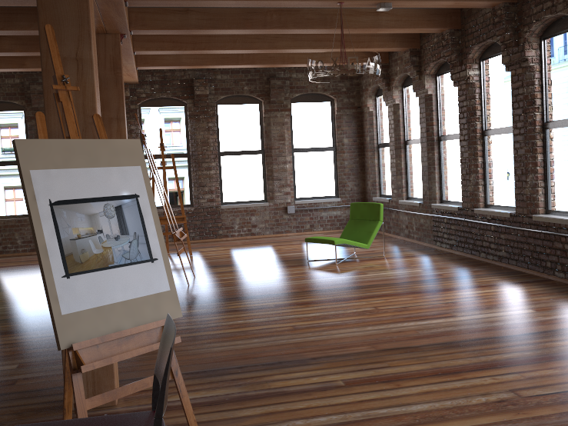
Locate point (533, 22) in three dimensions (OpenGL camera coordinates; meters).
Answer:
(2.74, 2.09, -7.32)

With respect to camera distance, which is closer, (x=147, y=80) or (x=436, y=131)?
(x=436, y=131)

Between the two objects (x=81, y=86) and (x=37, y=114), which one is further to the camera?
(x=81, y=86)

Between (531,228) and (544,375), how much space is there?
3841mm

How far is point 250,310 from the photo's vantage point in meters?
6.69

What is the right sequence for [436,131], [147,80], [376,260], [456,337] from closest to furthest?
[456,337] → [376,260] → [436,131] → [147,80]

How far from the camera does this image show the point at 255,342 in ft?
17.9

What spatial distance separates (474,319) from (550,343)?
0.92 meters

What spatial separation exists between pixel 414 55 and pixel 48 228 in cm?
844

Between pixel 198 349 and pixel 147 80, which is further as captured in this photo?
pixel 147 80

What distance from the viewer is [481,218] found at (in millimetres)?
8950

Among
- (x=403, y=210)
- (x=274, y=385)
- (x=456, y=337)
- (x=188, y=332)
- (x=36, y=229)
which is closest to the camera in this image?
(x=36, y=229)

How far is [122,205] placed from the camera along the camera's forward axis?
3.41 m

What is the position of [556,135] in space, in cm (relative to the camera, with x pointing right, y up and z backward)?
(302, 86, -742)

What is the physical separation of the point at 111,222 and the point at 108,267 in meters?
0.22

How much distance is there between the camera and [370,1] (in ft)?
24.0

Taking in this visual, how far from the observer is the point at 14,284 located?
363 inches

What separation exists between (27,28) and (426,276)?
5.52 m

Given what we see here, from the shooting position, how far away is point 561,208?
742 cm

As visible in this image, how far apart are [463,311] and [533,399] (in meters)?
2.32

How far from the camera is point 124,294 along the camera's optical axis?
3288mm

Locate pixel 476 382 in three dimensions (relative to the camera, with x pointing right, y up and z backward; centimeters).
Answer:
(119, -104, -415)

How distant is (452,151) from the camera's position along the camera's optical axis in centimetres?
1009
